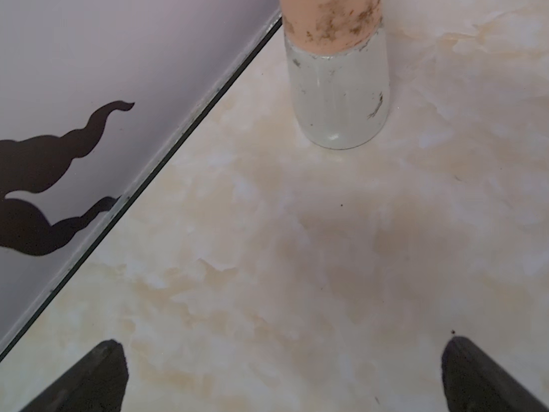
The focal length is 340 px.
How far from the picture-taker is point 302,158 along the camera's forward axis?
0.754 feet

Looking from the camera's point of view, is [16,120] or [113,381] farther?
[16,120]

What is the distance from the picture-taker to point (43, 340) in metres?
0.232

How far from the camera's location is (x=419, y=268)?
7.43 inches

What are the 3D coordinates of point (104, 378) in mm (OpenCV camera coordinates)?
(-44, 41, 92)

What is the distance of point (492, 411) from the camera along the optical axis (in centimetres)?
7.9

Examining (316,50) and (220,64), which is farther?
(220,64)

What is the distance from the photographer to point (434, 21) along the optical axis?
24.3cm

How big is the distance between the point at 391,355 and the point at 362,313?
23 mm

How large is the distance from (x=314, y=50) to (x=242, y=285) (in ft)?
0.437

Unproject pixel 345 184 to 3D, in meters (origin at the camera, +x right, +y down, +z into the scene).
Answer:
(0.046, -0.014, 0.216)

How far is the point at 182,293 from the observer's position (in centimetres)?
21.9

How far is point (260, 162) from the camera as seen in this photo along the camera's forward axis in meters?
0.237

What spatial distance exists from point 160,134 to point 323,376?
221 millimetres

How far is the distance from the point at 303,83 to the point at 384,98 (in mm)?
54

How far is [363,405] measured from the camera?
17.5 centimetres

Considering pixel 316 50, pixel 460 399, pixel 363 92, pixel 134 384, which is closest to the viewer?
pixel 460 399

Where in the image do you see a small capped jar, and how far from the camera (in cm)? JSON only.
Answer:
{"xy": [334, 39], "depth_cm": 15.3}
